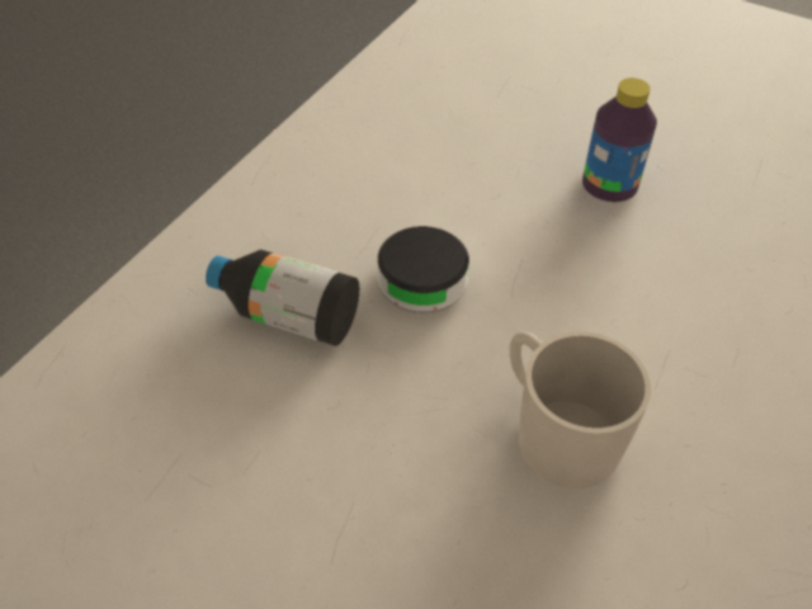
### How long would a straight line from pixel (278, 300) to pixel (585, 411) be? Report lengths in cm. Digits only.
27

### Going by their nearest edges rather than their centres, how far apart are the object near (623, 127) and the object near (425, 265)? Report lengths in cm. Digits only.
17

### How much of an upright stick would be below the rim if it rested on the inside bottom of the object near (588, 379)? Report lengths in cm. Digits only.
8

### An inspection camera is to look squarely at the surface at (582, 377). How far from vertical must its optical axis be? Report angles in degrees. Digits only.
87

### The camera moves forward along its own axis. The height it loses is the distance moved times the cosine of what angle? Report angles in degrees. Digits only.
41

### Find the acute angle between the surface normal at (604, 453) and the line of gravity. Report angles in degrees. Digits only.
87

